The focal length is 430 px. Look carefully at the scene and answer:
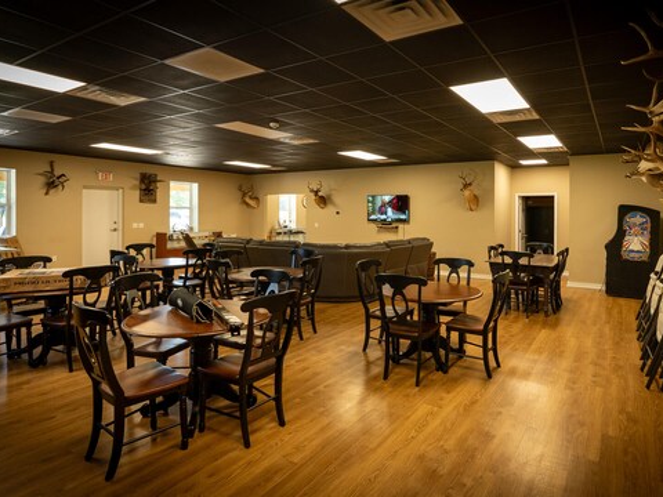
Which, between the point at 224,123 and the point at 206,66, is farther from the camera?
the point at 224,123

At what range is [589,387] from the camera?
11.4ft

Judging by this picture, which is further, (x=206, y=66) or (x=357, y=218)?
(x=357, y=218)

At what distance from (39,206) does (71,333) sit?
21.5 feet

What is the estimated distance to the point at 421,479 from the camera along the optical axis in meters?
2.32

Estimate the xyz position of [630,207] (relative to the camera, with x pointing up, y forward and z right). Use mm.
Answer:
(700, 6998, 5126)

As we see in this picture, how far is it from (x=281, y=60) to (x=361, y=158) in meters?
6.16

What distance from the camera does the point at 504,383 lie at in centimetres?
361

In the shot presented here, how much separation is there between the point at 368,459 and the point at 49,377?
119 inches

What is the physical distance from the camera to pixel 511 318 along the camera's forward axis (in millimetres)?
5902

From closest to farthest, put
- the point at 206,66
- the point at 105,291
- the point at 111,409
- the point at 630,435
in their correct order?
the point at 630,435 < the point at 111,409 < the point at 206,66 < the point at 105,291

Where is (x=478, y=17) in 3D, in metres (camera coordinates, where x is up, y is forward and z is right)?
(1.51, 2.75, 0.96)

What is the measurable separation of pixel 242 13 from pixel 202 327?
6.62 ft

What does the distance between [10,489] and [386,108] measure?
4657 mm

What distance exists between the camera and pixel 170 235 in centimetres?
1158

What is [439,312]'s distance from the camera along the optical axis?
4346 millimetres

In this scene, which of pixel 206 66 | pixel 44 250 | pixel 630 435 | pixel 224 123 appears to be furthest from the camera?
pixel 44 250

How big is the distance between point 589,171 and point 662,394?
5970mm

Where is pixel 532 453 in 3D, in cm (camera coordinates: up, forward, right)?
(-124, 253, 122)

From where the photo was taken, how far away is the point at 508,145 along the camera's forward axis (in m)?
7.61

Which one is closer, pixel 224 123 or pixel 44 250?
pixel 224 123

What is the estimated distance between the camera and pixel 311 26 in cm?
302

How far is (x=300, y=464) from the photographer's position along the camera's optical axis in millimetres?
2519
